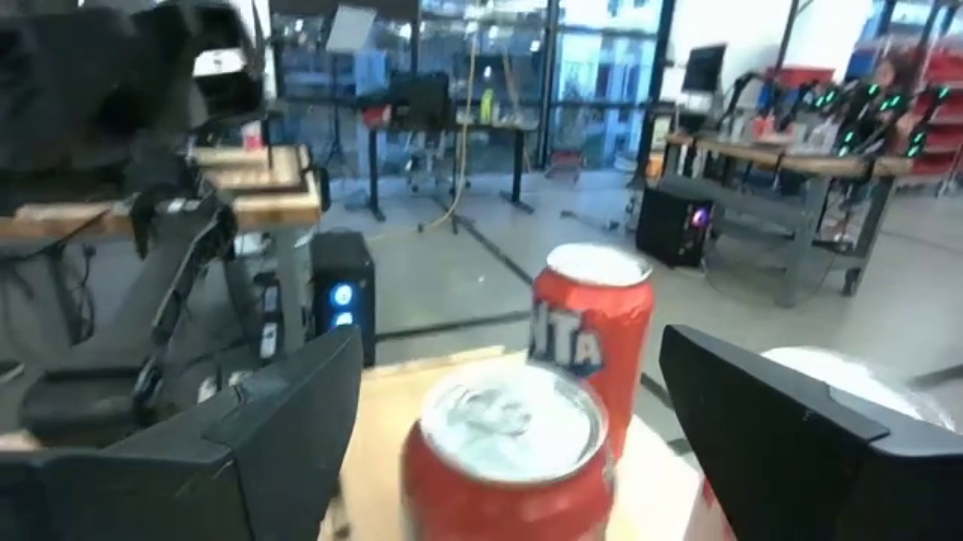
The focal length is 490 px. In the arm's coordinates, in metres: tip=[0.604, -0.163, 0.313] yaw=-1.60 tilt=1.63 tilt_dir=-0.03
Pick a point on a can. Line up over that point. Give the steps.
Can: pixel (506, 456)
Spot straight below the gripper: (514, 488)
Error right in the picture ≈ -0.001 m
Error up in the picture ≈ 0.010 m
Picture right, in the arm's axes = (cos(yaw), sin(yaw)) = (cos(-1.60), sin(-1.60)) = (-0.029, -1.000)
Picture up, in the arm's axes = (-sin(yaw), cos(yaw)) = (1.000, -0.029)
Move = error right × picture right + error up × picture up = -0.001 × (-0.029, -1.000) + 0.010 × (1.000, -0.029) = (0.010, 0.001) m
Goal = tip + move = (0.604, -0.163) + (0.010, 0.001) = (0.614, -0.162) m
Length of the move = √(0.010² + 0.001²) = 0.010 m
Lined up to begin with (within 0.02 m)? 0.010 < 0.02, so yes
